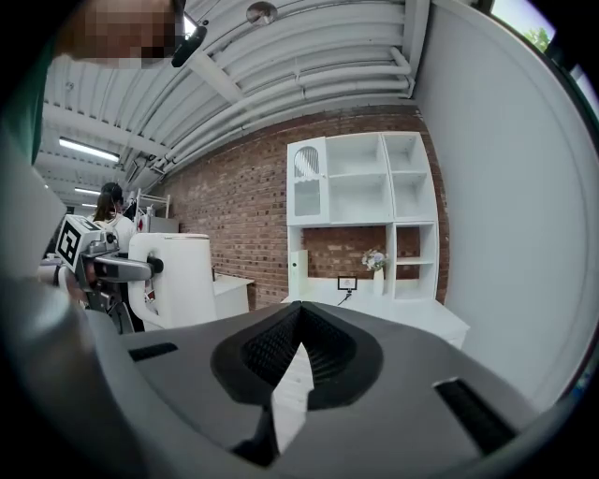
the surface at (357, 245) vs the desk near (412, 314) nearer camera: the desk near (412, 314)
